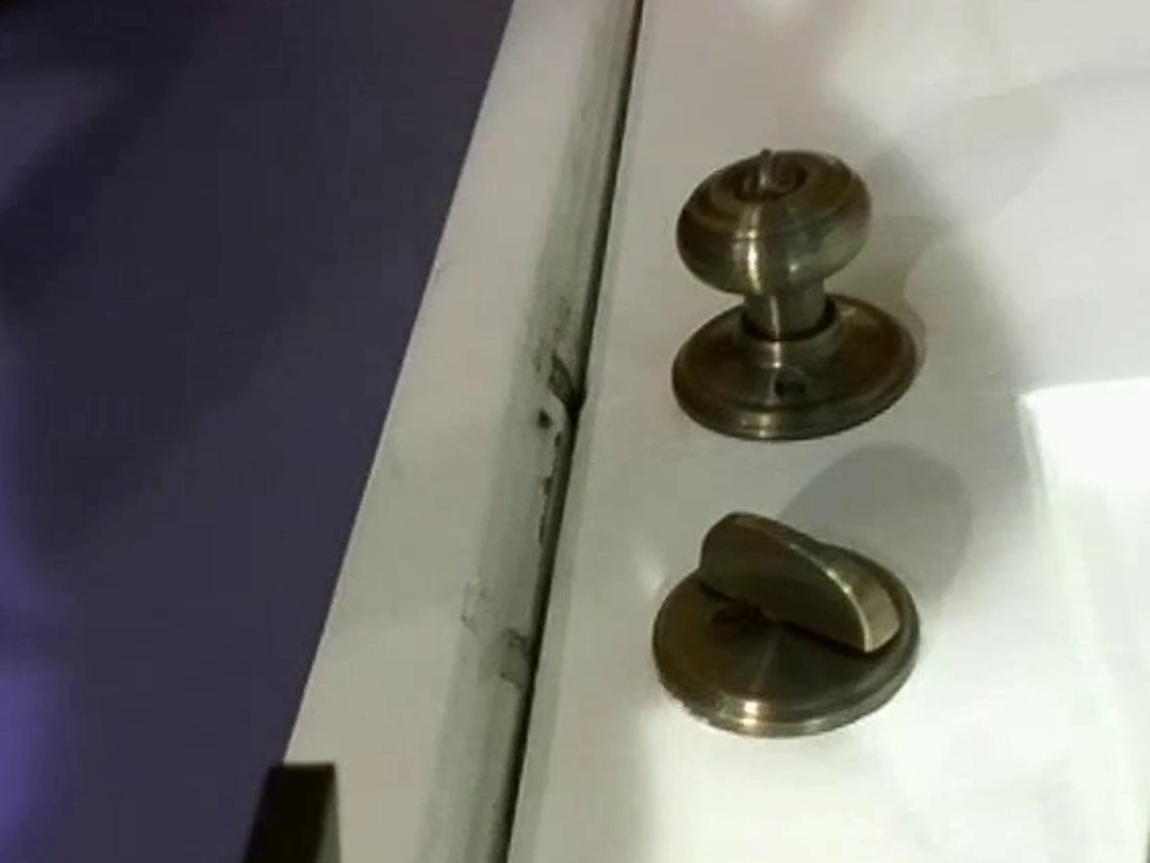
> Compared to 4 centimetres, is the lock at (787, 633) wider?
Yes
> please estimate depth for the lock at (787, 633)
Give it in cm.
About 35.0 centimetres
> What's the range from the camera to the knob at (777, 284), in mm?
About 399 millimetres
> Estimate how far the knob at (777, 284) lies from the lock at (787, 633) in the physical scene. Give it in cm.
About 10.5 centimetres
